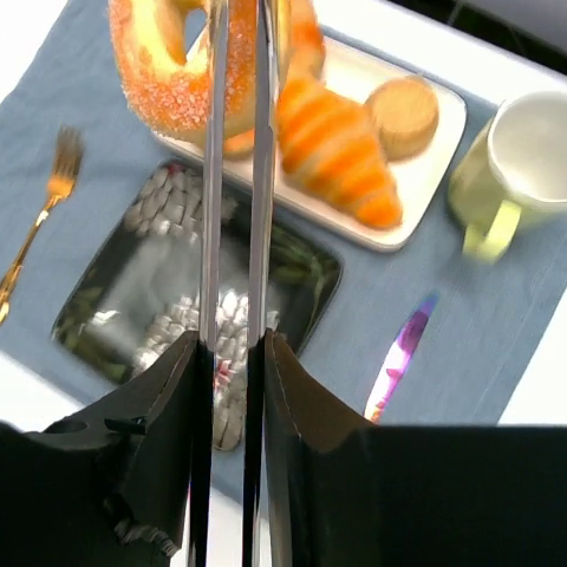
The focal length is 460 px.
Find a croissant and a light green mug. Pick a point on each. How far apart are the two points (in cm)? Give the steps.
Croissant: at (331, 152), depth ~ 35.4 cm
Light green mug: at (541, 160), depth ~ 30.9 cm
Gap across the image ~ 13.6 cm
Depth gap = 35.4 - 30.9 = 4.5 cm
Total distance = sqrt(gap across the image**2 + depth gap**2) = sqrt(13.6**2 + 4.5**2) = 14.3 cm
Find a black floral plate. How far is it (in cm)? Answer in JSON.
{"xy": [131, 304], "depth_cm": 40.7}
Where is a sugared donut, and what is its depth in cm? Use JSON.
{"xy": [148, 32], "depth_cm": 19.2}
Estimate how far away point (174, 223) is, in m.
0.42
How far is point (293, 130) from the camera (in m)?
0.36
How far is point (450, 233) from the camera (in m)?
0.40
